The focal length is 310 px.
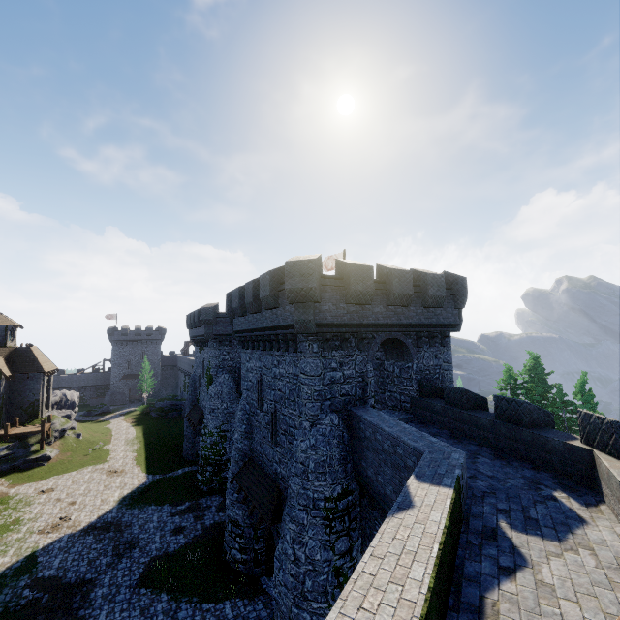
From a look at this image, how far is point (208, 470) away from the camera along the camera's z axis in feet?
94.3

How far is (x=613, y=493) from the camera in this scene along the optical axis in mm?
7039

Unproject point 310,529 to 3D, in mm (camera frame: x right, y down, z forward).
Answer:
(19, 8765, 12383)

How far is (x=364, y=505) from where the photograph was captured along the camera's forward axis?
13.9 m

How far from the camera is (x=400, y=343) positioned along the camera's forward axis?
657 inches

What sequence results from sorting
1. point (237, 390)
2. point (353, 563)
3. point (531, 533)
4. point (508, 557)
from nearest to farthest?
point (508, 557) < point (531, 533) < point (353, 563) < point (237, 390)

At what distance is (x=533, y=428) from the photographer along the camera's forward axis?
10.4 m

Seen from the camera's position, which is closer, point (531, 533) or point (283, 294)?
point (531, 533)

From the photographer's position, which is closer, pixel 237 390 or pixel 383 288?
pixel 383 288

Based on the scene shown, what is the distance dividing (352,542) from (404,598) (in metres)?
10.9

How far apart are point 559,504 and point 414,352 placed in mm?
9315

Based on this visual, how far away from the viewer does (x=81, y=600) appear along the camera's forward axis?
16578 millimetres

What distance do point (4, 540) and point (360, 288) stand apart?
96.9ft

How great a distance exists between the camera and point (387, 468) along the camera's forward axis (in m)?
10.8

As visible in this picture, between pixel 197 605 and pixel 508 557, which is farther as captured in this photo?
pixel 197 605

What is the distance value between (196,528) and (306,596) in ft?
48.0

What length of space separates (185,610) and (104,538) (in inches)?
385

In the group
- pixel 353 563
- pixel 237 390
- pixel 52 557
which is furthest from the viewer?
pixel 237 390

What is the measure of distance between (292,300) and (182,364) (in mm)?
61577

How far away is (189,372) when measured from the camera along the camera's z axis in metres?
58.5

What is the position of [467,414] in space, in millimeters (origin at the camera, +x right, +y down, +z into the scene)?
(6479, 4286, 12758)

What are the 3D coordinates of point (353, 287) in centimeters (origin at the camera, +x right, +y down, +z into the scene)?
(193, -102, 1385)

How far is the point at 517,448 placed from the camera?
1059 cm
